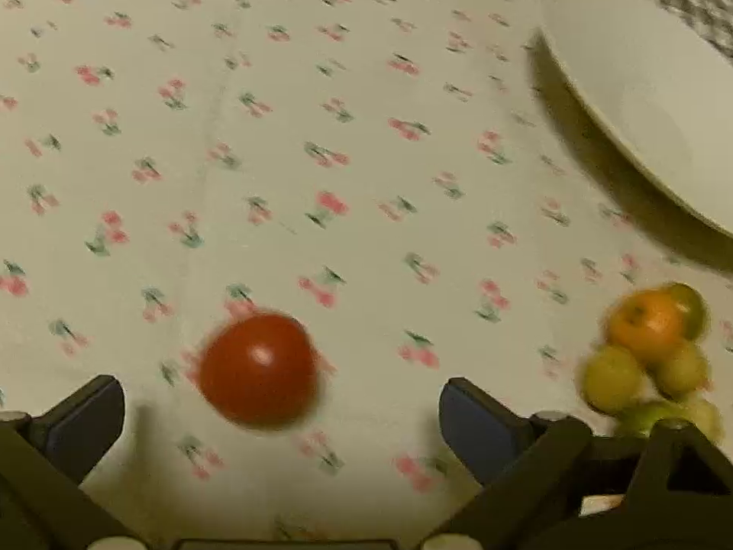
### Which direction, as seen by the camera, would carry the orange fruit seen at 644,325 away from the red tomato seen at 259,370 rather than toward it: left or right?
Right

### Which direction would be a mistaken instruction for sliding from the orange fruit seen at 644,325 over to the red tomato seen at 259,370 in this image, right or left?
Right

